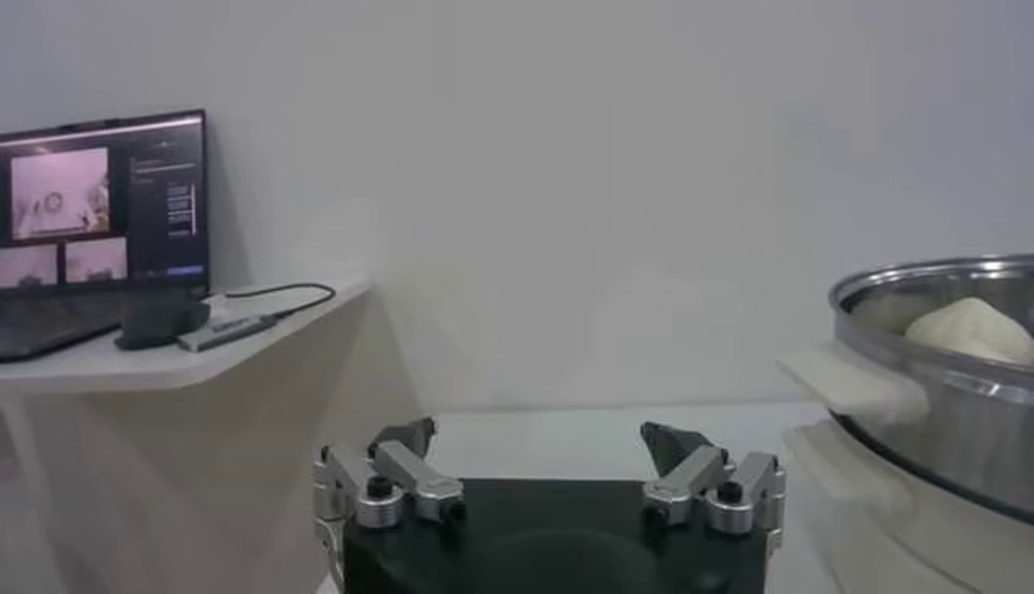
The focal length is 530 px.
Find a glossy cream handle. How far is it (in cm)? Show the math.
Position in the image: (863, 391)
Edges: (791, 355), (918, 418)
Size in the image = √((918 − 791)² + (418 − 355)²) = 142 px
Real size ≈ 8.0 cm
Distance from the camera = focal length × real size / size in the image = 530 × 8.0 / 142 = 29.9 cm
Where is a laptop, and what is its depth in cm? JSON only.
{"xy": [102, 179], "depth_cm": 73.7}
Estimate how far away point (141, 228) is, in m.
0.725
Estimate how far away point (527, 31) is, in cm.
65.5
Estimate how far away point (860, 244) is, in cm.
64.5
